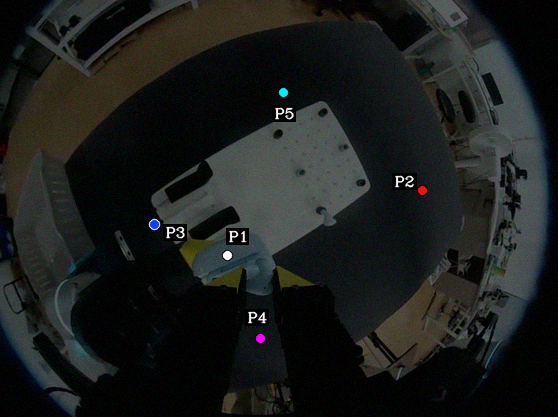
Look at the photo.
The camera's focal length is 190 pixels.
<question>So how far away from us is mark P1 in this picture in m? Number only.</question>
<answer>0.103</answer>
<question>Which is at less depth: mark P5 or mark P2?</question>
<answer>mark P5</answer>
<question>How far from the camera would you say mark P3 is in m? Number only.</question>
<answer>0.230</answer>
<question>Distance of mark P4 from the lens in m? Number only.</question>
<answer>0.263</answer>
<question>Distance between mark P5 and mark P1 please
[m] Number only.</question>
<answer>0.249</answer>
